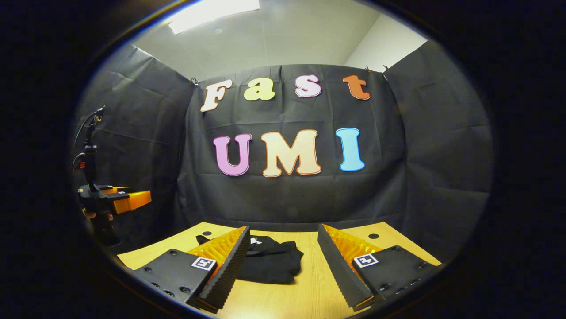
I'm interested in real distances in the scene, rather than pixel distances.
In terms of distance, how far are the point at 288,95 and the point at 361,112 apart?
20.06 inches

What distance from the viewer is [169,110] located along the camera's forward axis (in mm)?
780

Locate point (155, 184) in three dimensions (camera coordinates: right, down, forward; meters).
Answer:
(-0.872, 0.085, 0.737)

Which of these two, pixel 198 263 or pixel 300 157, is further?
pixel 300 157

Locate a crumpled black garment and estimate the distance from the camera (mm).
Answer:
(269, 263), 415 mm

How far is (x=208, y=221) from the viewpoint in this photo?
3.147 ft

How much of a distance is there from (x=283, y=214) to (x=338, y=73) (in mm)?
1251

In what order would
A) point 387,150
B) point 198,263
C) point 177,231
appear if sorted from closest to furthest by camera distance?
1. point 198,263
2. point 387,150
3. point 177,231

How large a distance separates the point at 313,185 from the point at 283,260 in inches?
20.80

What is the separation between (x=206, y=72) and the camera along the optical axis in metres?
1.017

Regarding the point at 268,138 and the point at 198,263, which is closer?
the point at 198,263

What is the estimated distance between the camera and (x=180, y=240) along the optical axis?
1.676 feet

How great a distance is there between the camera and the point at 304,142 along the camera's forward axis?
84.4 cm

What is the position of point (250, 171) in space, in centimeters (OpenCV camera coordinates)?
(-18.8, -1.7, 90.0)

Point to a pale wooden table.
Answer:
(309, 283)

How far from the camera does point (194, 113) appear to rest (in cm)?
94.9

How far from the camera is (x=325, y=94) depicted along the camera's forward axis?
0.828 m

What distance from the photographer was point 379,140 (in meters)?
0.762

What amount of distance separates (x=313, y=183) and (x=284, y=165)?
21.2cm
